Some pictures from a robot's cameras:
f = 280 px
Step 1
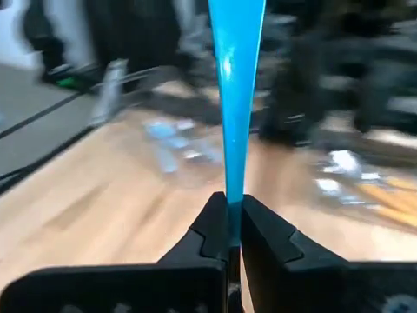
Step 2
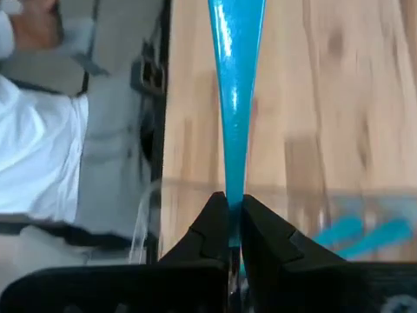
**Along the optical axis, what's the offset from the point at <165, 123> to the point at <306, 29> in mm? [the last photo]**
-90 millimetres

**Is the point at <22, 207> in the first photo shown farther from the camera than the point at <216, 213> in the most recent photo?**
yep

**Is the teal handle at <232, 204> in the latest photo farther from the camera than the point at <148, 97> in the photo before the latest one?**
nope

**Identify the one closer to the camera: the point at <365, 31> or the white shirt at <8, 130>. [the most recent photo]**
the point at <365, 31>

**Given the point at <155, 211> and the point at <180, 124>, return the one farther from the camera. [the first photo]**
the point at <180, 124>

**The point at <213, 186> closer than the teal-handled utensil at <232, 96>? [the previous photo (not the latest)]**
nope

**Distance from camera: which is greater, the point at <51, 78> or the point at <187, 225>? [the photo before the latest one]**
the point at <51, 78>

